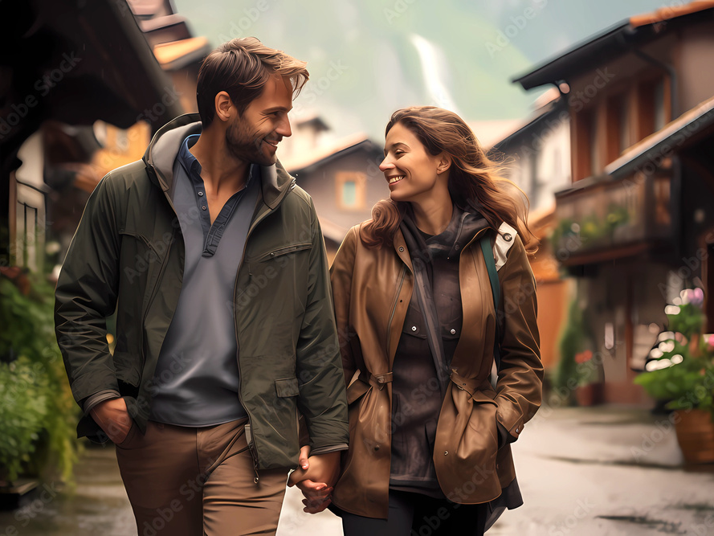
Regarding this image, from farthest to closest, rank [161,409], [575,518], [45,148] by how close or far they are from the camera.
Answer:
[45,148], [575,518], [161,409]

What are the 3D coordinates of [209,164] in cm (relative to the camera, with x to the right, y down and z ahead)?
(-49, -35, 249)

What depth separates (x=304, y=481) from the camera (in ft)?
8.30

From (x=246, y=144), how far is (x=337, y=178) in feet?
35.6

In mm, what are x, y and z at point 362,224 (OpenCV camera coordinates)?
(21, -164, 2833)

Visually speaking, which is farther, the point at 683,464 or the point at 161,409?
the point at 683,464

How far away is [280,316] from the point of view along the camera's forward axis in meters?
2.44

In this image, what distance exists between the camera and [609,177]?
937cm

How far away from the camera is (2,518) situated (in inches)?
237

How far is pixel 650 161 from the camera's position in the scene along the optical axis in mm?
8962

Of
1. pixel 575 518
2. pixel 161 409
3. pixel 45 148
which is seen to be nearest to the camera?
pixel 161 409

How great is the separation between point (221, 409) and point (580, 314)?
802cm

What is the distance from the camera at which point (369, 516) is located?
2.56m

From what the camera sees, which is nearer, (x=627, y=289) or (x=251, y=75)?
(x=251, y=75)

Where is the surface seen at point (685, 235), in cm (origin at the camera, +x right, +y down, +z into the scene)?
(385, -39, 880)

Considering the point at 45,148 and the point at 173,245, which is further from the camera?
the point at 45,148

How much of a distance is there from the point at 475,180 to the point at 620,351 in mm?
7127

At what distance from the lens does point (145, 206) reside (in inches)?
93.0

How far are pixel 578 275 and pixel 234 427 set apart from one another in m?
7.99

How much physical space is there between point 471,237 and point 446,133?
39 cm

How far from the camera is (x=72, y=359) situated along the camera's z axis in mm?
2237

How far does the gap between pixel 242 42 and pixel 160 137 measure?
42cm

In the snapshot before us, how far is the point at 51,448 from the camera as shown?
6239 mm
